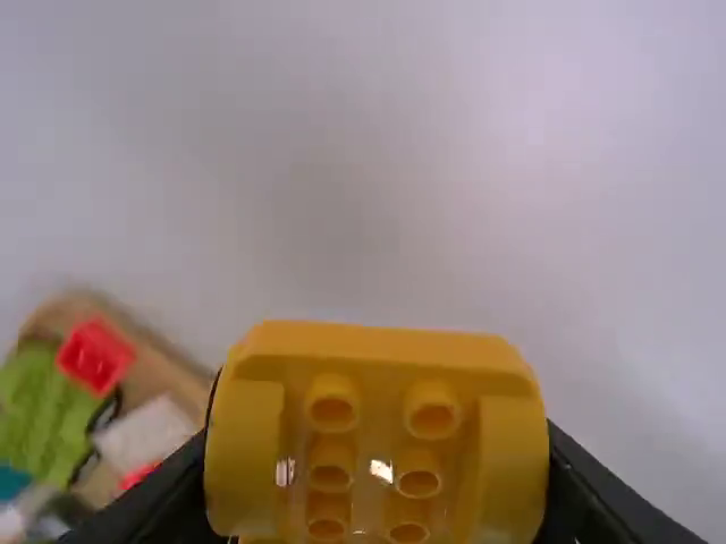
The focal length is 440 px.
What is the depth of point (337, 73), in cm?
19.1
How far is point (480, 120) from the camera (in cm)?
19.1
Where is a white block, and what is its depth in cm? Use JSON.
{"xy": [149, 435], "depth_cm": 26.8}
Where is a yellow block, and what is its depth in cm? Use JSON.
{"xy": [374, 455], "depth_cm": 7.4}
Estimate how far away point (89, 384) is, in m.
0.246
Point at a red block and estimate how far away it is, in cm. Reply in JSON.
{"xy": [96, 355], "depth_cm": 24.0}
